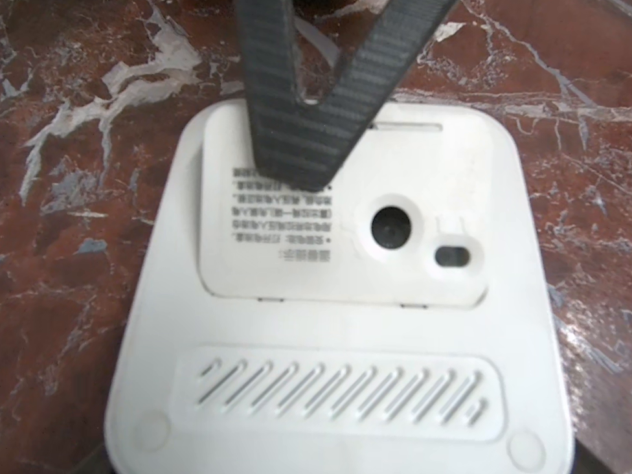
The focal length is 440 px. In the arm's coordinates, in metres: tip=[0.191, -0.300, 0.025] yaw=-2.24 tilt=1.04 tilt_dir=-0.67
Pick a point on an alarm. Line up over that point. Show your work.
Alarm: at (338, 342)
Where the gripper would land: (338, 450)
Offset right in the picture ≈ 0.000 m
Offset up in the picture ≈ 0.014 m
Picture right, in the arm's axes = (cos(yaw), sin(yaw)) = (cos(-2.24), sin(-2.24)) = (-0.620, -0.784)
Picture up, in the arm's axes = (-sin(yaw), cos(yaw)) = (0.784, -0.620)
Move = offset right · picture right + offset up · picture up = 0.000 · (-0.620, -0.784) + 0.014 · (0.784, -0.620) = (0.011, -0.009) m
New position = tip + move = (0.191, -0.300) + (0.011, -0.009) = (0.202, -0.309) m
Distance to move = √(0.011² + (-0.009)²) = 0.014 m
Lined up before moving (within 0.02 m)? 0.014 < 0.02, so yes
